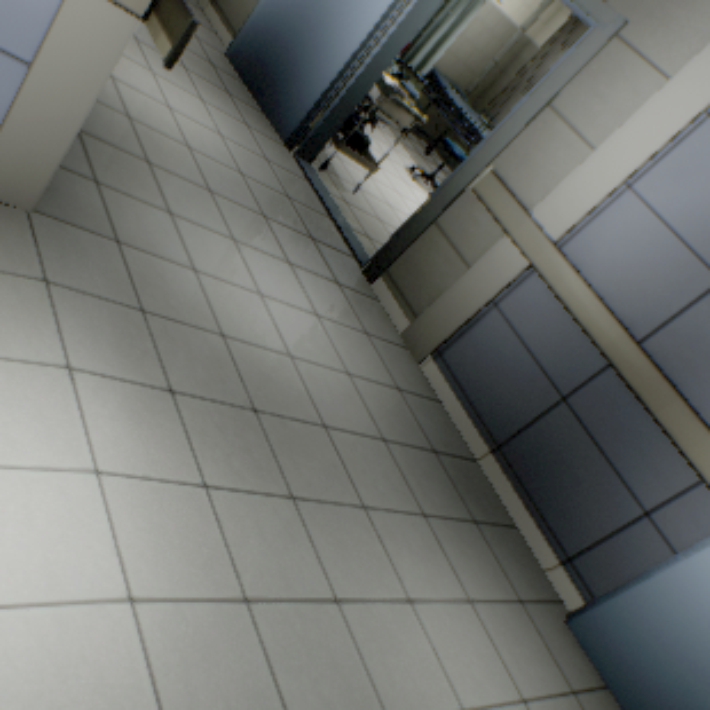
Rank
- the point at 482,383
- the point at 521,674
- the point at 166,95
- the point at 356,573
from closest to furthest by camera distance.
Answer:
the point at 356,573 < the point at 521,674 < the point at 482,383 < the point at 166,95

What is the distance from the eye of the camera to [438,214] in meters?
5.62

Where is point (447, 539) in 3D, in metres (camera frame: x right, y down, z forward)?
(0.46, 0.99, 3.93)

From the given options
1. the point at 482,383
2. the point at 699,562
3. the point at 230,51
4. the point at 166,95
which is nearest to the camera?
the point at 699,562

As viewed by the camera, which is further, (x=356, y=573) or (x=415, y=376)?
(x=415, y=376)

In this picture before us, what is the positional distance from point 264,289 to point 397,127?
775 cm

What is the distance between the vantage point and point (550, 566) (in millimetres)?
4486

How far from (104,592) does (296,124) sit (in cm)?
536

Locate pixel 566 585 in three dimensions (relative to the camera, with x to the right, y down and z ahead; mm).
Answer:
(1178, 1350, 4401)

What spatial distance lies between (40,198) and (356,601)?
227 cm

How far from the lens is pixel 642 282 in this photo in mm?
4632

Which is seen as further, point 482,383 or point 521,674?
point 482,383

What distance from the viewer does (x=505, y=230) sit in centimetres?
521

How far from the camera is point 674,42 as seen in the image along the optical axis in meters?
4.90

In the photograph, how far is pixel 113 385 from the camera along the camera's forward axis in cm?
283

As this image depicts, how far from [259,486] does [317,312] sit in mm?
1915

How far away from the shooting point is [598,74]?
514 cm

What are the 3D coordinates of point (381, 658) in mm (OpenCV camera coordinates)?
(98, 1211, 2853)

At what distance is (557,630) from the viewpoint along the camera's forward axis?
4094 millimetres

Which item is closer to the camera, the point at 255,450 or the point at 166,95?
the point at 255,450

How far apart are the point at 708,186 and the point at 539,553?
219cm

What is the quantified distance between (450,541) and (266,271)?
1.98 m

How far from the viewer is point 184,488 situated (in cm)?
270
